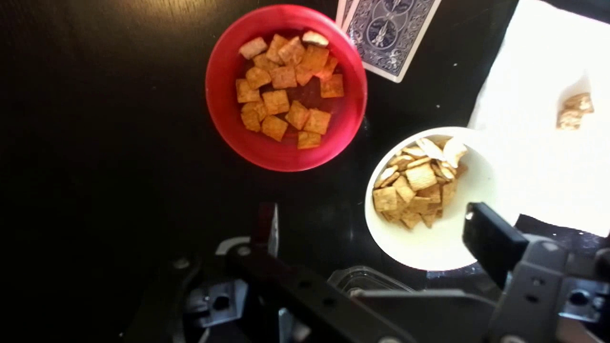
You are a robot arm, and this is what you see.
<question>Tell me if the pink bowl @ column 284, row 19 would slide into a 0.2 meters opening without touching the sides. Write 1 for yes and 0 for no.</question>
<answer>1</answer>
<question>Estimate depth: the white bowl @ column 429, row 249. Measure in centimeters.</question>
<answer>28.9 centimeters.</answer>
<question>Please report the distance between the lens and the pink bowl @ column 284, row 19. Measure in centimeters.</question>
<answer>26.2 centimeters.</answer>
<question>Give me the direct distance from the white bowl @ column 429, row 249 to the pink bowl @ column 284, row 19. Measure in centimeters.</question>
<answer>21.5 centimeters.</answer>
